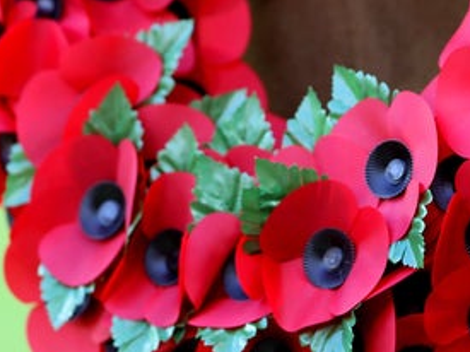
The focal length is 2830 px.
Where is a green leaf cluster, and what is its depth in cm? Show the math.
Location: (168, 52)
Opposite edges: (156, 103), (173, 21)
Apparent size = √((173 − 156)² + (103 − 21)²) = 84 px
True size ≈ 3.4 cm
Depth = focal length × true size / apparent size = 2830 × 3.4 / 84 = 114.5 cm
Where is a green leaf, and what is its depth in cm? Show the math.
Location: (412, 238)
Opposite edges: (404, 264), (429, 192)
Apparent size = √((429 − 404)² + (264 − 192)²) = 76 px
True size ≈ 2.7 cm
Depth = focal length × true size / apparent size = 2830 × 2.7 / 76 = 100.5 cm
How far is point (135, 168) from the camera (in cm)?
109.2
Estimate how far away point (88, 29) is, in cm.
115.6
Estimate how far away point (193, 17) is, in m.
1.165
